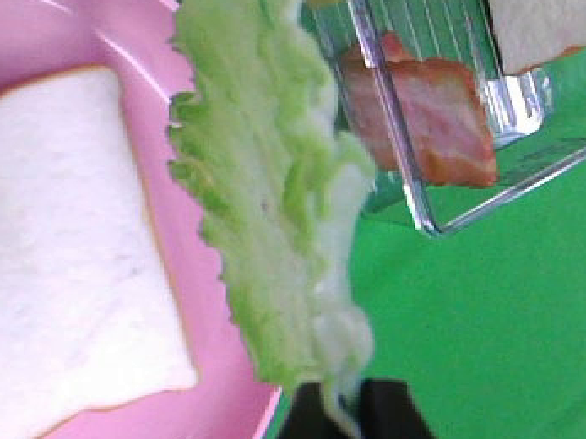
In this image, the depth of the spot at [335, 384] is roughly 0.11m.
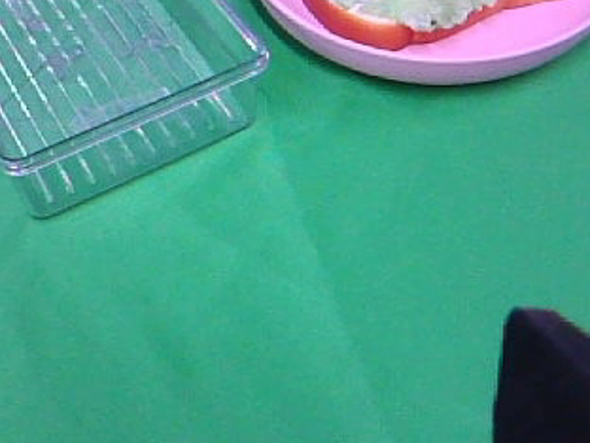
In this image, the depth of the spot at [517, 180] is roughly 0.45m.
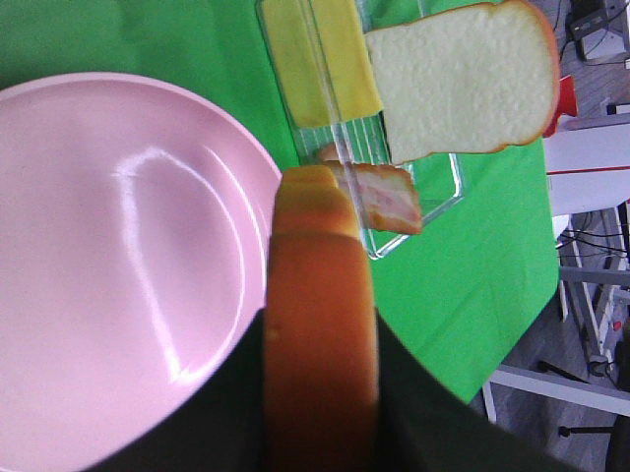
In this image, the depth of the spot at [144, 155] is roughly 0.25m.
